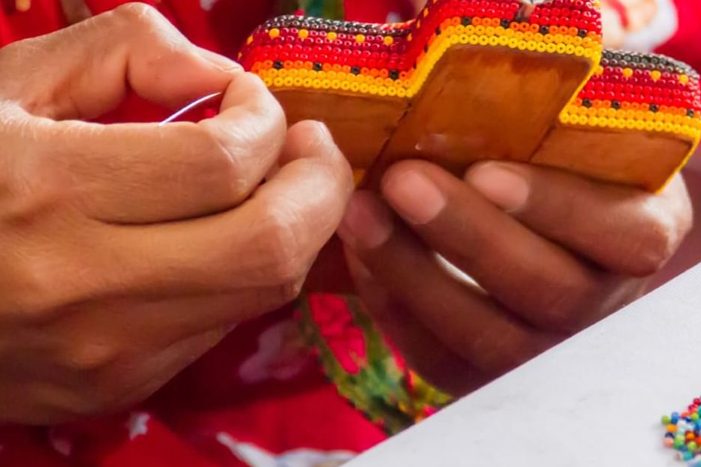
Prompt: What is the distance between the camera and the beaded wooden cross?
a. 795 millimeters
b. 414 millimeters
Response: b

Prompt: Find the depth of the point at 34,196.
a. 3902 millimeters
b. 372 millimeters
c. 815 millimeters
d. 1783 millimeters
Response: b

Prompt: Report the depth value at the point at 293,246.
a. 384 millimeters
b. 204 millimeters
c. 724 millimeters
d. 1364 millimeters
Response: a

